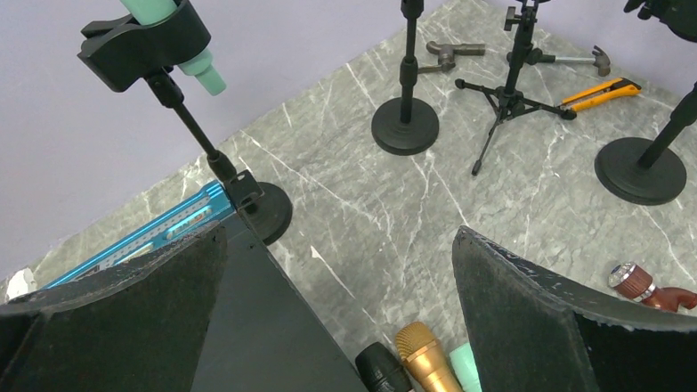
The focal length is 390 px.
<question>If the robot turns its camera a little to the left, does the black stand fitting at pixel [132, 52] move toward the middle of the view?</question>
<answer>Yes</answer>
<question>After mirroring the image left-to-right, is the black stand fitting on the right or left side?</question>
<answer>Right</answer>
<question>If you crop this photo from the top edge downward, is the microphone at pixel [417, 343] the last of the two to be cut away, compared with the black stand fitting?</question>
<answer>Yes</answer>
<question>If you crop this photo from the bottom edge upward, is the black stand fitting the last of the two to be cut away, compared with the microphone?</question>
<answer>Yes</answer>
